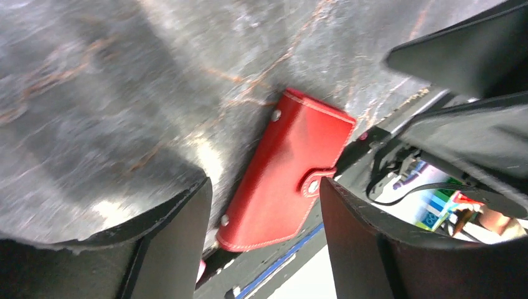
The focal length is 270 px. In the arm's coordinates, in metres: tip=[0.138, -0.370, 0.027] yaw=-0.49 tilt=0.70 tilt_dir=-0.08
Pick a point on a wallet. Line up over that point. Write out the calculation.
Wallet: at (311, 128)
Going straight down, the gripper lands at: (256, 176)
Gap right in the picture ~ 0.036 m
Gap up in the picture ~ 0.022 m
Picture right, in the arm's axes = (cos(yaw), sin(yaw)) = (cos(-0.49), sin(-0.49)) = (0.882, -0.471)
Picture up, in the arm's axes = (-sin(yaw), cos(yaw)) = (0.471, 0.882)
Move = gap right * picture right + gap up * picture up = 0.036 * (0.882, -0.471) + 0.022 * (0.471, 0.882) = (0.042, 0.002) m
Goal = tip + move = (0.138, -0.370) + (0.042, 0.002) = (0.180, -0.368) m
Length of the move = sqrt(0.042**2 + 0.002**2) = 0.042 m
Lined up before the move (within 0.02 m)? 0.042 >= 0.02, so no
